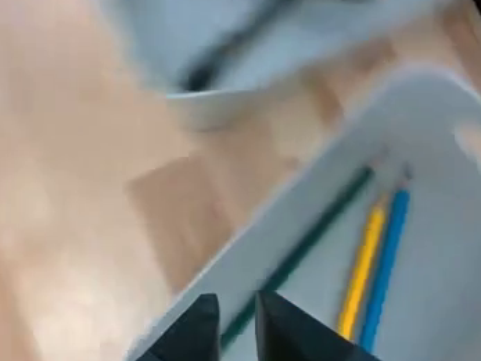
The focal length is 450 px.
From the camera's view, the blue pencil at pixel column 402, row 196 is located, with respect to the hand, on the right.
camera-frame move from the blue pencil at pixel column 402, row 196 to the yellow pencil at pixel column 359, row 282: 1 inch left, 2 inches down and 0 inches back
